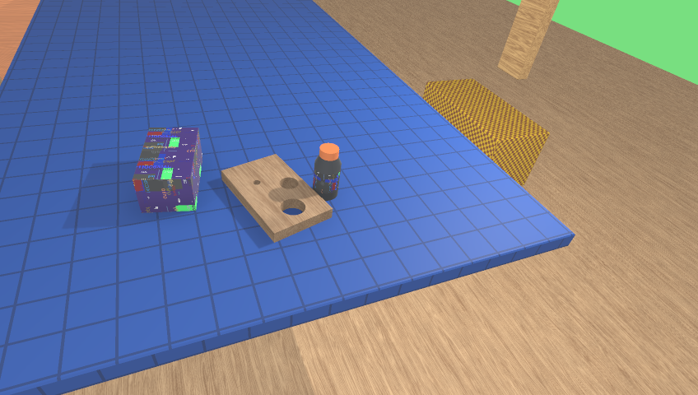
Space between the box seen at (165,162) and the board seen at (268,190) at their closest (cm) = 3.5
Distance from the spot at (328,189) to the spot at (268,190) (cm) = 9.4
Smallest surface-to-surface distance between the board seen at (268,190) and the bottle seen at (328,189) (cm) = 0.6
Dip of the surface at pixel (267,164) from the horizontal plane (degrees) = 0
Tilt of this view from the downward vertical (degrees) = 51
